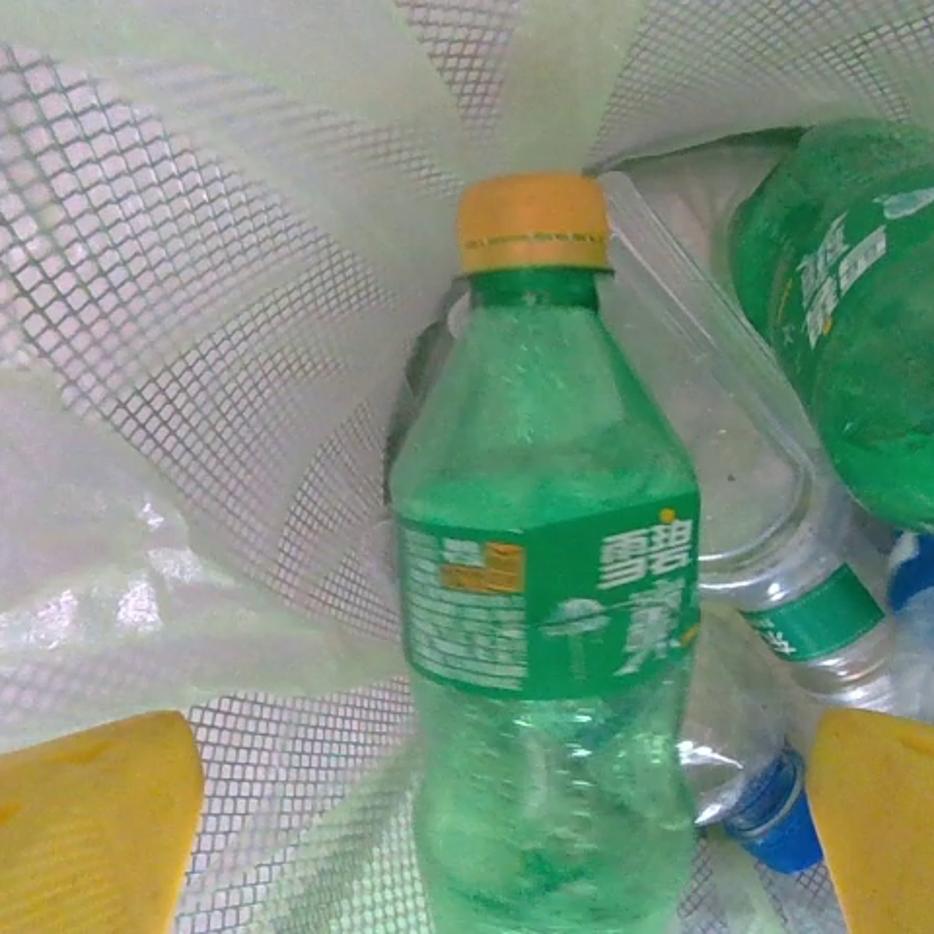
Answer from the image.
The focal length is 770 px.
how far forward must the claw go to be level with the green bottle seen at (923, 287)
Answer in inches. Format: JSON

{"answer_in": 2.3}

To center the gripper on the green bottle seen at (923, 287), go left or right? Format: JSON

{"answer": "right"}

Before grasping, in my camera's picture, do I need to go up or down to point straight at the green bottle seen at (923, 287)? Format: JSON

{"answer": "up"}

